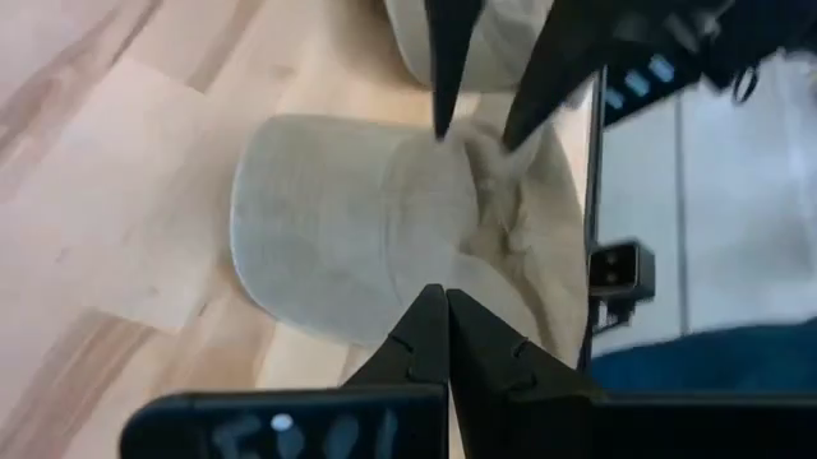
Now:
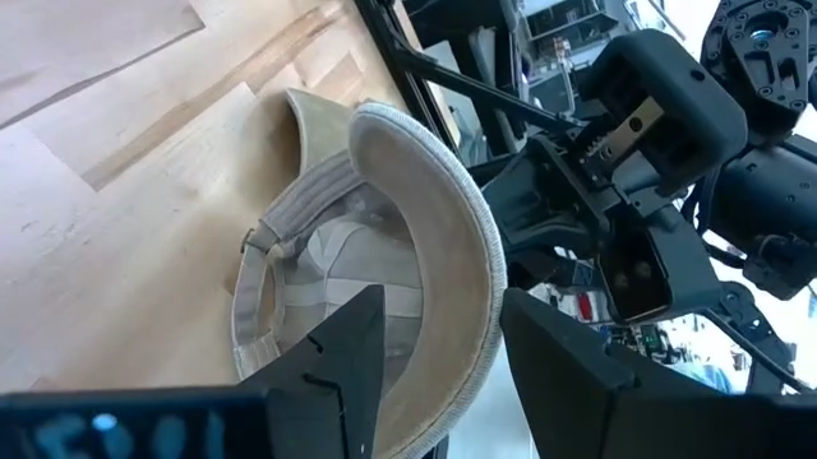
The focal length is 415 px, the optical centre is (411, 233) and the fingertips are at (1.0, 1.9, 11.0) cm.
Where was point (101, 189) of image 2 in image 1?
[209, 89]
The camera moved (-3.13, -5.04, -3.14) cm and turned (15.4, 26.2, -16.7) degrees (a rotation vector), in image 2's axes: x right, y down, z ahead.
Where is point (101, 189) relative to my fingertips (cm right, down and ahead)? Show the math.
In image 1: (209, 89)
Lens distortion: small
With the camera's turn undone = (209, 89) rotated by (-15.4, -26.2, 16.7) degrees = (-19, 77)
Disparity in x = -19 - 101 = -120 px
Pixels from centre = -19 - 411 = -430 px
Depth = (focal length * move right - pixels from centre * move ahead) / disparity = (415 * (-3.13) - (-430) * (-3.14)) / (-120) = (-1298.95 - 1350.2) / (-120) = -2649.15 / (-120) = 22.1 cm
Right of the camera ~ -16.8 cm
Down from the camera ~ -2.4 cm
From the fingertips = (right, down, depth) - fingertips = (-16.8, -2.4, 22.1) - (1.0, 1.9, 11.0) = (-17.8, -4.3, 11.1) cm
Between the fingers? no
